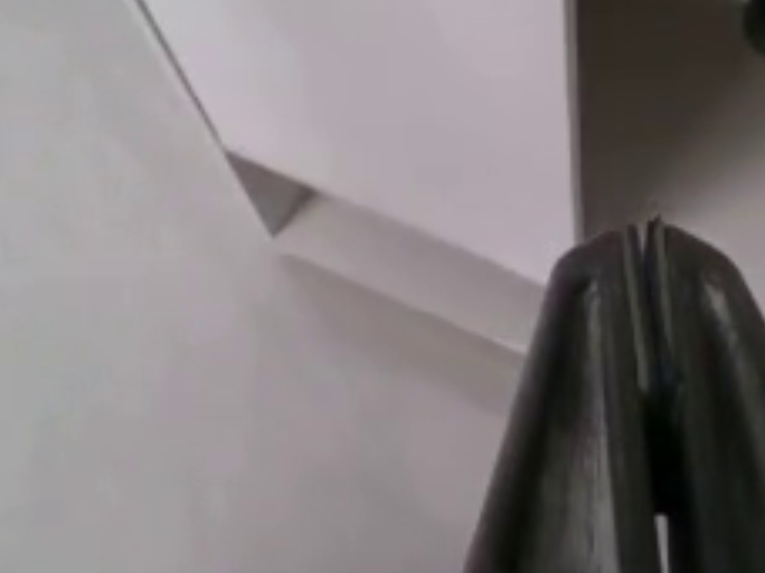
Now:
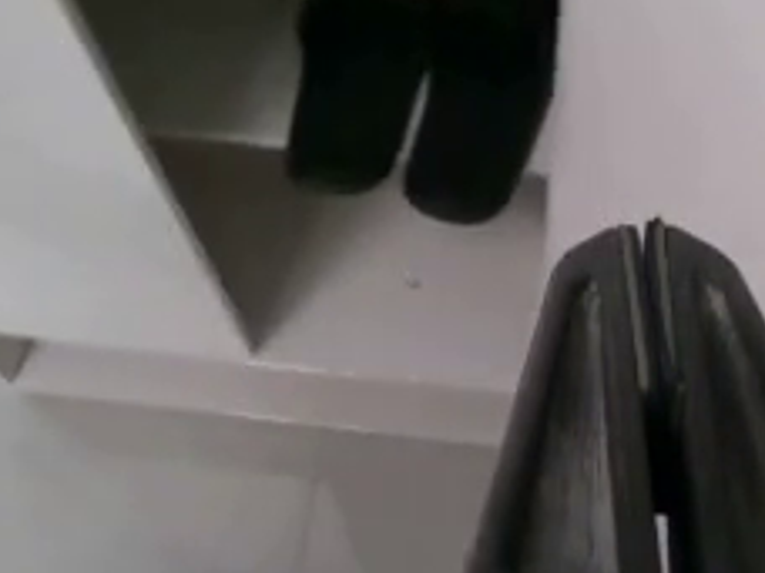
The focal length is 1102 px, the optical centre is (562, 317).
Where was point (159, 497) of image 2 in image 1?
[411, 424]
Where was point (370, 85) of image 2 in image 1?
out of view
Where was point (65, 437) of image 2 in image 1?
[322, 320]
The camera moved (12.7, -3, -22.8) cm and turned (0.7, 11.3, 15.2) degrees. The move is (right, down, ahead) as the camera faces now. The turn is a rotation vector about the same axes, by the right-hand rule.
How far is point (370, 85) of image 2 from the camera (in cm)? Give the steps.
Match in image 1: out of view, so can't triangulate
Estimated depth ≈ 73.4 cm
